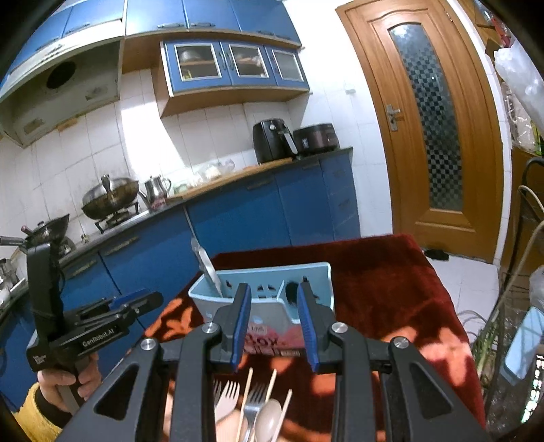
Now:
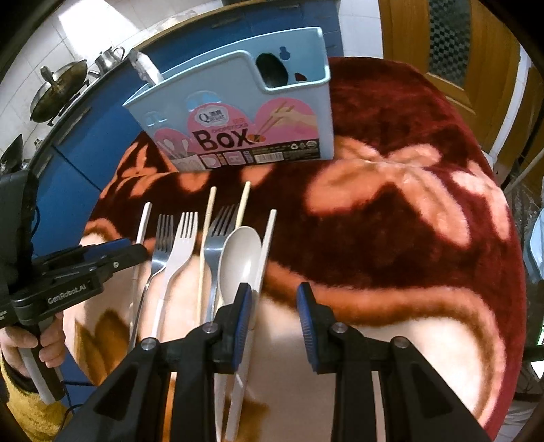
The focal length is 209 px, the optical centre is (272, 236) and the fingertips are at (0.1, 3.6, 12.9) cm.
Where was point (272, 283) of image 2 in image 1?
[286, 431]
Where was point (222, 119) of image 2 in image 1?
[262, 331]
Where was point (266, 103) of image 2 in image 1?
[292, 328]
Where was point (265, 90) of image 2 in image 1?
[292, 322]
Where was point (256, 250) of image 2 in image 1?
[278, 414]
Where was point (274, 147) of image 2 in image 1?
[294, 348]
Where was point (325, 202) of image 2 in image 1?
[325, 387]
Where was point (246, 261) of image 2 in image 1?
[271, 420]
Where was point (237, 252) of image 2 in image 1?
[267, 414]
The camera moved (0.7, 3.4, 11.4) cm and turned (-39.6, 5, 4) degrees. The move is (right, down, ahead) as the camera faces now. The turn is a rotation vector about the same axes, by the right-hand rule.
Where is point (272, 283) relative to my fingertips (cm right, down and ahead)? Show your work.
Match in image 1: (286, 431)
Lens distortion: too large to triangulate
Depth ≈ 13.5 cm
Right of the camera = (x - centre x) * depth / focal length = (272 - 272) * 13.5 / 209 = 0.0 cm
Down from the camera = (y - centre y) * depth / focal length = (283 - 236) * 13.5 / 209 = 3.0 cm
Offset = (right, down, depth) - fingertips = (0.0, 3.0, 13.5) - (0.1, 3.6, 12.9) = (-0.1, -0.6, 0.6) cm
Between the fingers? maybe
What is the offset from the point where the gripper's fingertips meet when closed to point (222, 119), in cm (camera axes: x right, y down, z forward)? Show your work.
Match in image 1: (262, 331)
Lens distortion: too large to triangulate
Depth ≈ 14.6 cm
Right of the camera ≈ -4.1 cm
Down from the camera ≈ -9.4 cm
Offset = (right, down, depth) - fingertips = (-4.1, -9.4, 14.6) - (0.1, 3.6, 12.9) = (-4.2, -13.0, 1.7) cm
Between the fingers? no
